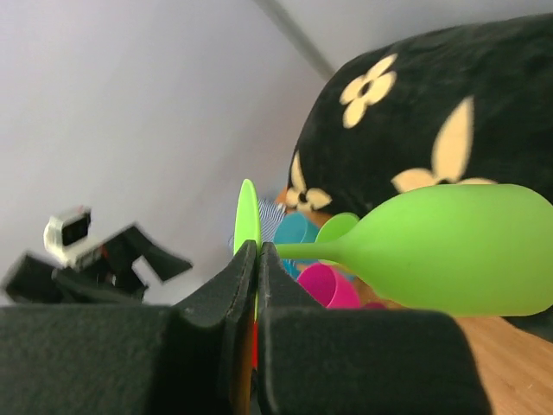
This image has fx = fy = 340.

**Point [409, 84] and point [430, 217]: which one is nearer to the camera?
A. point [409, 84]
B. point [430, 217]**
B

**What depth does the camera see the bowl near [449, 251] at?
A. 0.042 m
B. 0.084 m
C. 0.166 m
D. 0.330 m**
C

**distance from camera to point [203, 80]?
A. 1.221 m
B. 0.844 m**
B

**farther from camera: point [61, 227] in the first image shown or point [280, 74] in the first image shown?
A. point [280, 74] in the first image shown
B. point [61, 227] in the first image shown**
A

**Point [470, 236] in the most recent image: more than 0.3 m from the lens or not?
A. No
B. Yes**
A

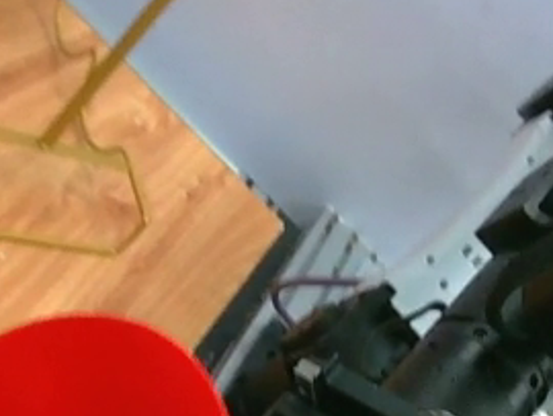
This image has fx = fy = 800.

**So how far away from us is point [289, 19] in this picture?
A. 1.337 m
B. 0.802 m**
B

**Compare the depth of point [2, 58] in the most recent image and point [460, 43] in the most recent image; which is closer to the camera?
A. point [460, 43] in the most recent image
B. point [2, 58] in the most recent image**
B

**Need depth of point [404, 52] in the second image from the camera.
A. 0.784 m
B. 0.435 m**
A

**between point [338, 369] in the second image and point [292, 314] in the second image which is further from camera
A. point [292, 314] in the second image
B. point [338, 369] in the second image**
A

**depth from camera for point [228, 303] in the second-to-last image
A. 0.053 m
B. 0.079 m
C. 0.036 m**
B

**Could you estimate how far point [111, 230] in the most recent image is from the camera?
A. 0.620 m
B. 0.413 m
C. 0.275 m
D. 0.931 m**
A

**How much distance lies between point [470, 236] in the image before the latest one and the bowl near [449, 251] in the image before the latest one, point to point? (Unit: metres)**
0.013 m

